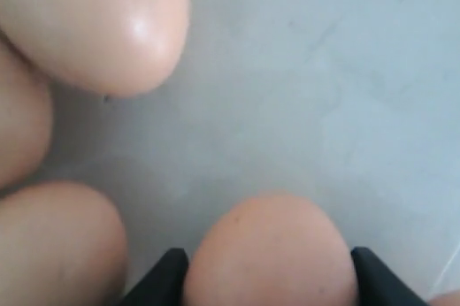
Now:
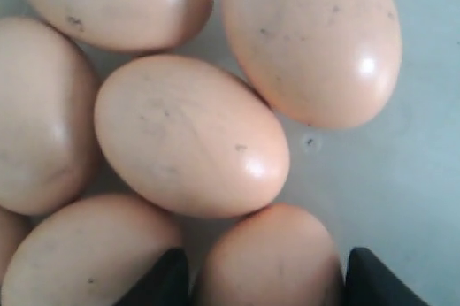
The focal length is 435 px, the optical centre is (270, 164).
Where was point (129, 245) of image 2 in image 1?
out of view
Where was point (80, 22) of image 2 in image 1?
out of view
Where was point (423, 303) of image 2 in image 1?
on the gripper
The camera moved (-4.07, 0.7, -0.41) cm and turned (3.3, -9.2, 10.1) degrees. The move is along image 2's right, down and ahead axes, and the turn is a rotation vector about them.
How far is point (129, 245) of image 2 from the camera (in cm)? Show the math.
In image 1: out of view, so can't triangulate
Estimated depth ~ 11.4 cm
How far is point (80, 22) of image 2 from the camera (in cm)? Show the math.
In image 1: out of view, so can't triangulate
Estimated depth ~ 11.1 cm
